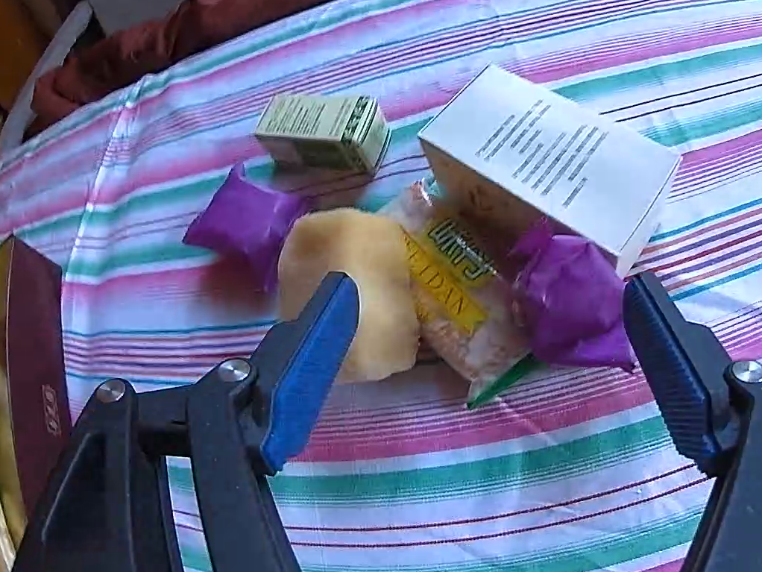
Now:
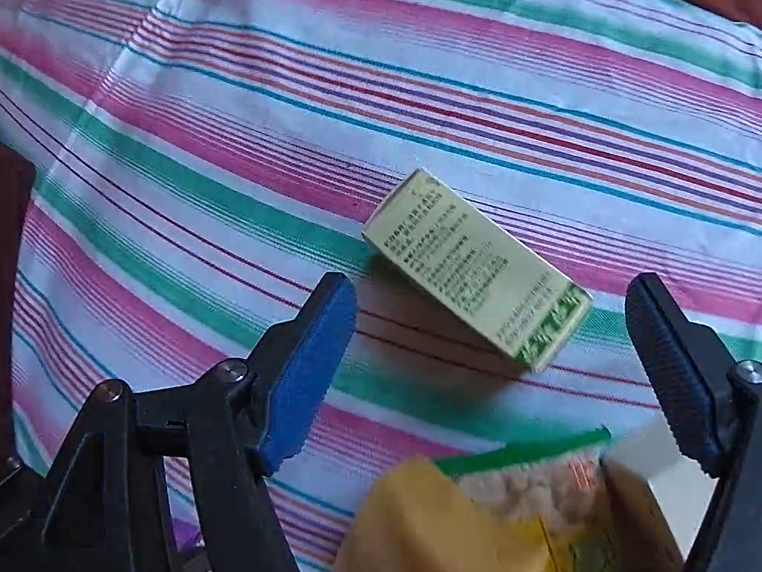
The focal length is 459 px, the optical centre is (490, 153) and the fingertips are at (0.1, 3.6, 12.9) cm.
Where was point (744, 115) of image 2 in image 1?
[470, 0]
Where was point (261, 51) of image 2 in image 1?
[186, 116]
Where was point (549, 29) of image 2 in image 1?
[337, 25]
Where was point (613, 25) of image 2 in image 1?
[374, 4]
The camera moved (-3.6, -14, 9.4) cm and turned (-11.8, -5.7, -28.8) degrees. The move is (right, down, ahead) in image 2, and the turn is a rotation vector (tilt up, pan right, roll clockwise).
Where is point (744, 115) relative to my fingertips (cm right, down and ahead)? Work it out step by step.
Same point in image 1: (470, 0)
Lens distortion: significant, but it mostly cancels in the depth
Without the rotation = (470, 0) rotated by (11.8, 5.7, 28.8) degrees = (624, -90)
Shift in y = -90 - 115 = -205 px
Pixels from centre = -90 - 153 = -243 px
Depth = (focal length × move down - pixels from centre × move ahead) / shift = (459 × (-14) - (-243) × 9.4) / (-205) = (-6426 - (-2284.2)) / (-205) = -4141.8 / (-205) = 20.2 cm
Right of the camera ≈ 12.6 cm
Down from the camera ≈ -1.9 cm
From the fingertips = (right, down, depth) - fingertips = (12.6, -1.9, 20.2) - (0.1, 3.6, 12.9) = (12.5, -5.5, 7.3) cm
Is that point where the fingertips would close? no
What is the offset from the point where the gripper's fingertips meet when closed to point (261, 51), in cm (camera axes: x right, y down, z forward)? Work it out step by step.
Same point in image 1: (186, 116)
Lens distortion: too large to triangulate
Depth by eye ≈ 20.4 cm
Right of the camera ≈ -11.4 cm
Down from the camera ≈ -5.1 cm
From the fingertips = (right, down, depth) - fingertips = (-11.4, -5.1, 20.4) - (0.1, 3.6, 12.9) = (-11.5, -8.7, 7.5) cm
Is that point where the fingertips would close? no
